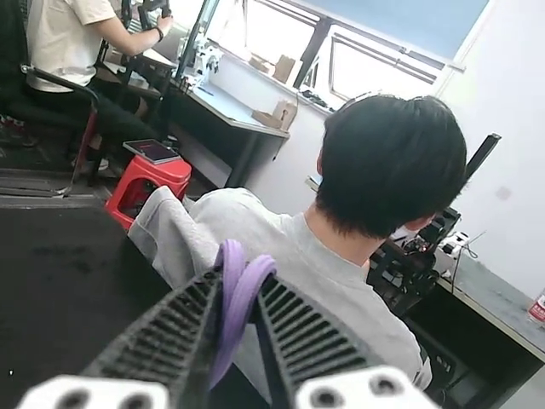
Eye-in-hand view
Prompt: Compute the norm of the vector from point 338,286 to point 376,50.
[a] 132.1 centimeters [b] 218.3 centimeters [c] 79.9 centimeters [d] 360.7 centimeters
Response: [b]

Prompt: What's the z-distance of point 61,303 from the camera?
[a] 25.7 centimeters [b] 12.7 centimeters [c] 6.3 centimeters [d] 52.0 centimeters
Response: [d]

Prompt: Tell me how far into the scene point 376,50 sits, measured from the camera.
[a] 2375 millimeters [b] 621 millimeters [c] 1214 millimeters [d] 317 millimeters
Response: [a]

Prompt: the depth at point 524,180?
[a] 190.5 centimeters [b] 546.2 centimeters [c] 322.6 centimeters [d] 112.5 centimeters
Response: [a]

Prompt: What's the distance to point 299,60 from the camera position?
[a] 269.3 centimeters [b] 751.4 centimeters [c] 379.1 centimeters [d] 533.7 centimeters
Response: [a]

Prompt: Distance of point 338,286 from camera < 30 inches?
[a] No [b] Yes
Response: [b]

